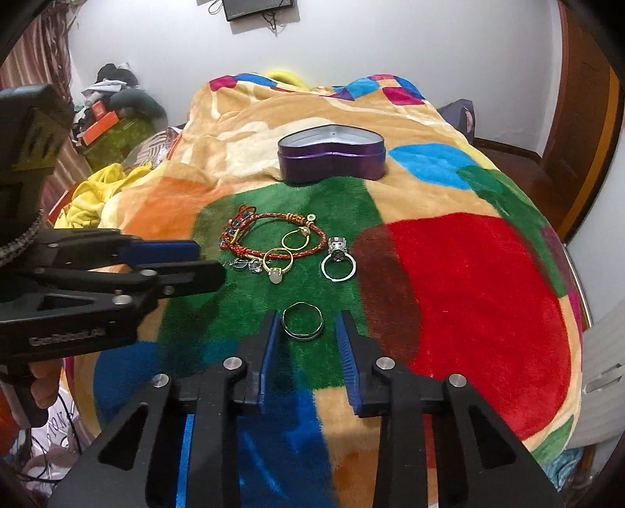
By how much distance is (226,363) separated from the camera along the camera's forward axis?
0.074 metres

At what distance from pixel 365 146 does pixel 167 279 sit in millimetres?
173

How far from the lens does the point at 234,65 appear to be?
3.648 feet

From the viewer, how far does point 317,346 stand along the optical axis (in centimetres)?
11.5

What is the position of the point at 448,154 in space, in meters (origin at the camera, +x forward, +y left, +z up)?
(0.221, -0.164, 0.119)

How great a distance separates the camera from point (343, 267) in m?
0.145

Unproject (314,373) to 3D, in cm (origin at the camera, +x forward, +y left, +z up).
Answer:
(10.6, -0.5, -5.4)

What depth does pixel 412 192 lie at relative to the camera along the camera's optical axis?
0.565 feet

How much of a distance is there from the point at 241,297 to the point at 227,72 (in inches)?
64.72

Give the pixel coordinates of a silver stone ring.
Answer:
(338,263)

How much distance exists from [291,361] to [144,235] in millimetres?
154

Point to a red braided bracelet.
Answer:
(274, 235)

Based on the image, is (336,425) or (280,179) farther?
(280,179)

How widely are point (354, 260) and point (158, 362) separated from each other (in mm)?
133

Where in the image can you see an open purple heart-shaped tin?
[332, 158]

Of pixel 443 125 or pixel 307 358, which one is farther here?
pixel 443 125

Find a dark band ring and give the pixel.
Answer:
(303, 322)

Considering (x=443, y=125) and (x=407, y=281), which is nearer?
(x=407, y=281)

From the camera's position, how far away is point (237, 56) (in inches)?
41.69

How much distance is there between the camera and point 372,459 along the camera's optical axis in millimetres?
79

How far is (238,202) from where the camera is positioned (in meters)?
0.215
